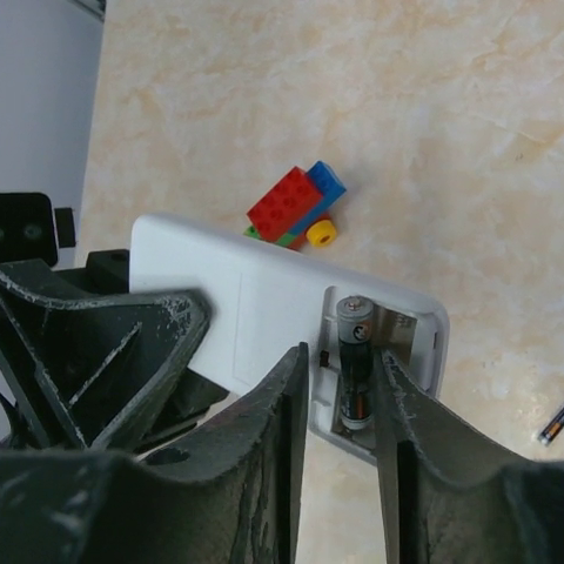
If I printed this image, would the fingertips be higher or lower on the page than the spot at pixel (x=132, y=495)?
higher

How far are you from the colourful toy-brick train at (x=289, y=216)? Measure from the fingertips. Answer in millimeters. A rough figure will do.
307 mm

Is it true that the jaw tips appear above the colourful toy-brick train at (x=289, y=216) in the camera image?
no

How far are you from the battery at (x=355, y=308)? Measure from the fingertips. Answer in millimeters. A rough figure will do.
18 mm

